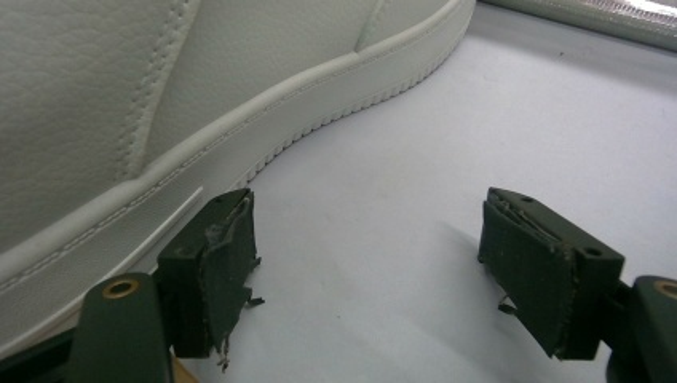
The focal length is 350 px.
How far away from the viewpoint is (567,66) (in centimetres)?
16.9

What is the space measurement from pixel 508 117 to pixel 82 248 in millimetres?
155

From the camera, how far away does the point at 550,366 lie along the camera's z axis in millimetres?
78

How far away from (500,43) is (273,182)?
0.145 m

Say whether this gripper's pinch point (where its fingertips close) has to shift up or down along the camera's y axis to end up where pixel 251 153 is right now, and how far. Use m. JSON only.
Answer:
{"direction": "up", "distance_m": 0.019}

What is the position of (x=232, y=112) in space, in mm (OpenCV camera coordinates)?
(-31, -23, 102)

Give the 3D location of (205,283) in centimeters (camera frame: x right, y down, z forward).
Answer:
(-2.3, 1.6, 6.1)

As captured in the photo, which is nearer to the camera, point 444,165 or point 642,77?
point 444,165

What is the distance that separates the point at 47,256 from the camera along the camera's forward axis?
0.076 m

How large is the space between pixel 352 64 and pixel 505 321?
9.6 cm

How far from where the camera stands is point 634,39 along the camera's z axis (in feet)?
0.588

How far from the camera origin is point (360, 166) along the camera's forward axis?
0.428ft

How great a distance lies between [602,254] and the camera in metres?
0.061

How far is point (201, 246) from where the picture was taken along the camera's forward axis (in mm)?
63

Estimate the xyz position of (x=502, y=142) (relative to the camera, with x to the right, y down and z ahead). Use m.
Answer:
(0.065, -0.019, 0.137)

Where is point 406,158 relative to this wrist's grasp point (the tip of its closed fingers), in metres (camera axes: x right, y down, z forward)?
(0.017, -0.019, 0.020)

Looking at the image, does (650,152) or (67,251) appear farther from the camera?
(650,152)

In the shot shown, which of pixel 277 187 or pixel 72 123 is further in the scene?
pixel 277 187

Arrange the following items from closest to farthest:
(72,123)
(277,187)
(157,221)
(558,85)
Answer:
(72,123) < (157,221) < (277,187) < (558,85)

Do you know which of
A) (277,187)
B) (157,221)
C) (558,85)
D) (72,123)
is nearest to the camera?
(72,123)

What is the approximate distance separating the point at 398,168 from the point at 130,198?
8.7 centimetres

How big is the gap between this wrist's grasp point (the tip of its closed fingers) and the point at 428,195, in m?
0.025

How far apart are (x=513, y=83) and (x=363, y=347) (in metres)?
0.137

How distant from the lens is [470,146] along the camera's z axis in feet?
0.448

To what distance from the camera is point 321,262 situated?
107mm

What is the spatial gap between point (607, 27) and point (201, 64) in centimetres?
21.0

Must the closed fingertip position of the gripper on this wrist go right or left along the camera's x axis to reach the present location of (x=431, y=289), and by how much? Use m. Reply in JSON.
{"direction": "right", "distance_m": 0.018}
